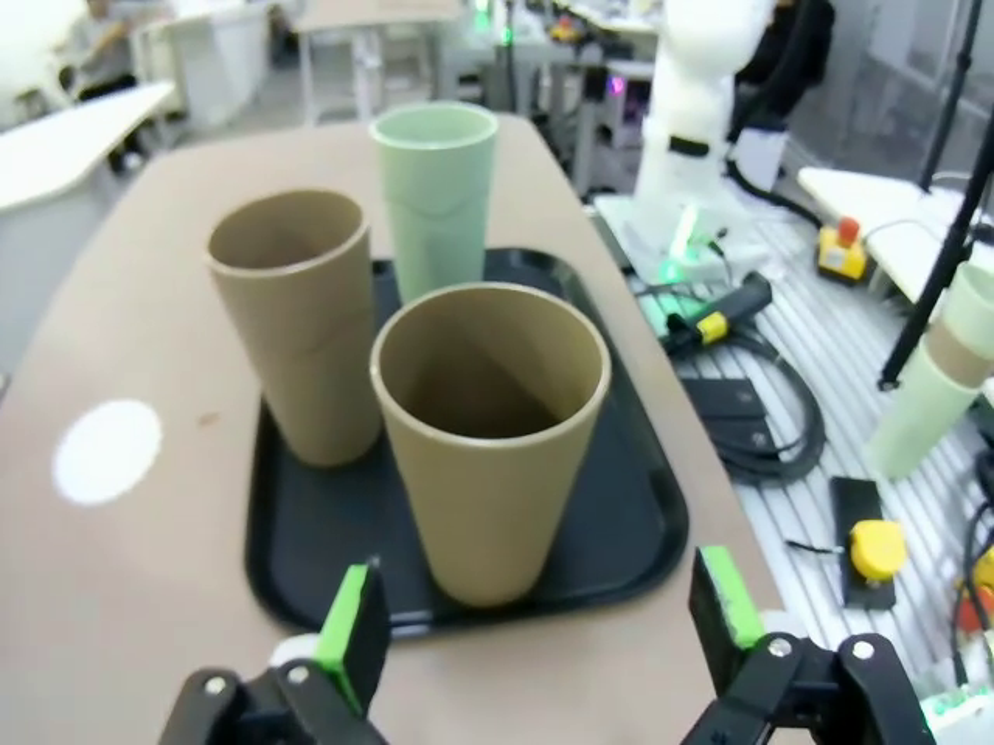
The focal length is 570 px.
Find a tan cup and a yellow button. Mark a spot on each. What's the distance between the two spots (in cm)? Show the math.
Tan cup: pixel (491, 373), depth ≈ 25.9 cm
Yellow button: pixel (878, 554), depth ≈ 42.8 cm
Difference in the image plane ≈ 39.6 cm
Depth difference = 42.8 - 25.9 = 16.9 cm
Distance = sqrt(difference in the image plane^2 + depth difference^2) = sqrt(39.6^2 + 16.9^2) = 43.1 cm
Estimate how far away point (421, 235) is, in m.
0.385
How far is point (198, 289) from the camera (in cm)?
48.8
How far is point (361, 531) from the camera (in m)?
0.323
